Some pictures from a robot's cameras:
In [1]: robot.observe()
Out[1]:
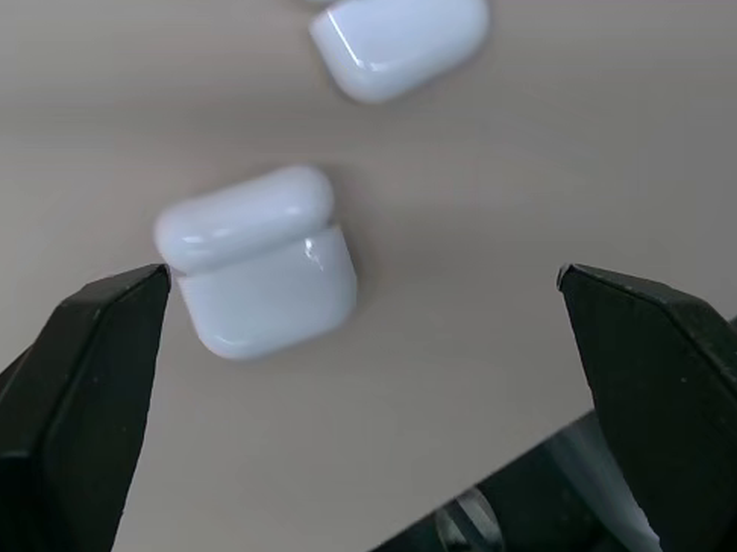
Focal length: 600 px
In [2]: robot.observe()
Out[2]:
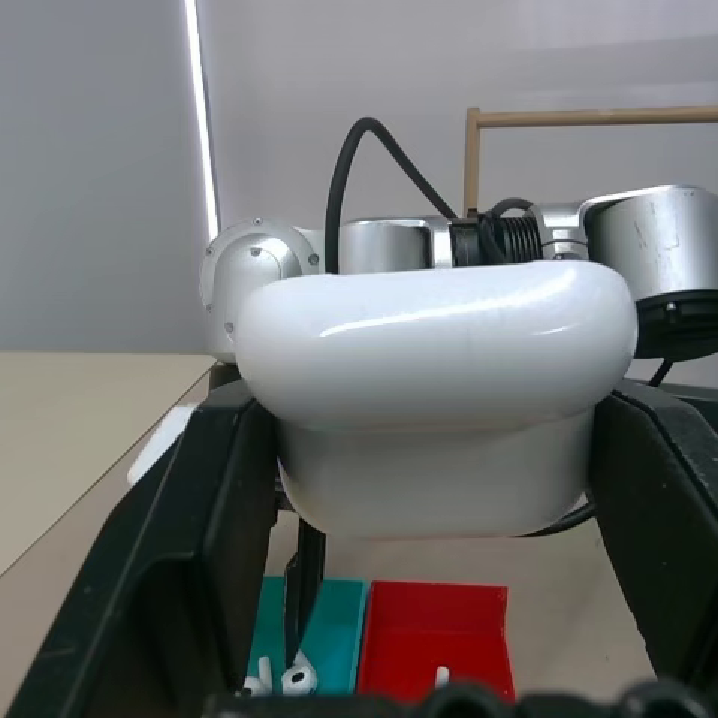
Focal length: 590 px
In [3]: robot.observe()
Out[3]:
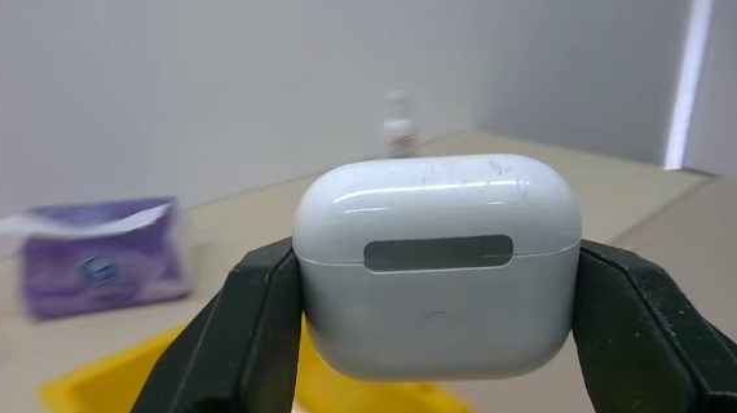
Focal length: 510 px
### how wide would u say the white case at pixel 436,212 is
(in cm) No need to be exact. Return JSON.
{"result_cm": 5}

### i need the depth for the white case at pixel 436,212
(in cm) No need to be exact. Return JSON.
{"result_cm": 8}

